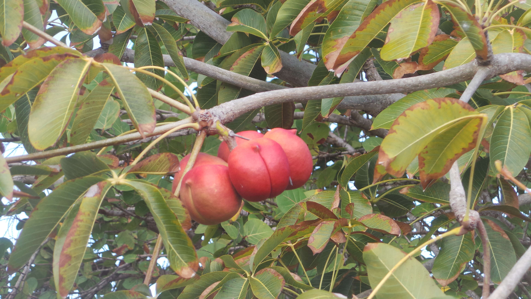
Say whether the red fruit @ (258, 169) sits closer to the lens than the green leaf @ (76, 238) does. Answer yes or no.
no
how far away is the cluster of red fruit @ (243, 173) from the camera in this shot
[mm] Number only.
710
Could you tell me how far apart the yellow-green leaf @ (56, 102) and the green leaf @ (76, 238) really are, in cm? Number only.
16.2
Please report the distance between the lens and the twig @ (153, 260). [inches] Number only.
26.7
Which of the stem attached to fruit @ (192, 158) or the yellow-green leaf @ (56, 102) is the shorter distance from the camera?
yellow-green leaf
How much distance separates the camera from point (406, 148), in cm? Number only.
59.1
